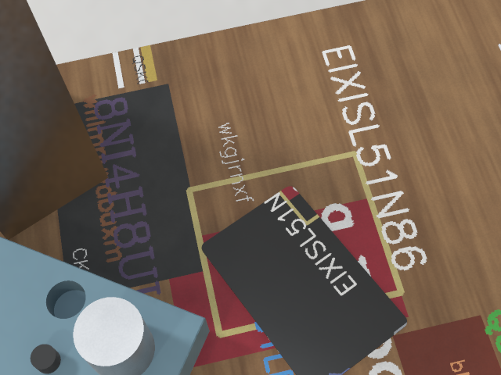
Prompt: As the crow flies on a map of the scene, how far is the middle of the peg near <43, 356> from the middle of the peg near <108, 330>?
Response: 3.1 cm.

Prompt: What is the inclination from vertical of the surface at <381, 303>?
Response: 90 deg.

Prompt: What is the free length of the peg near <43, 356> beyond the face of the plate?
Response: 0.8 cm.

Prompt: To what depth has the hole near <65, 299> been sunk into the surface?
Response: 1.2 cm.

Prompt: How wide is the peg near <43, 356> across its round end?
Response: 1.0 cm.

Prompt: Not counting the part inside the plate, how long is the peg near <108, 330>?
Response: 2.7 cm.

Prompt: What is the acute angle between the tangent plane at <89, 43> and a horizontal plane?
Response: 0 deg.

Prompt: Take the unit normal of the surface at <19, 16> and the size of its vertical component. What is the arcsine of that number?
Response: 0 deg.

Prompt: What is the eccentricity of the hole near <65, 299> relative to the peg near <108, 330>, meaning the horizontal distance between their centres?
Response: 3.4 cm.

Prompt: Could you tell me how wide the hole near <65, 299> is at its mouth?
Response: 1.7 cm.

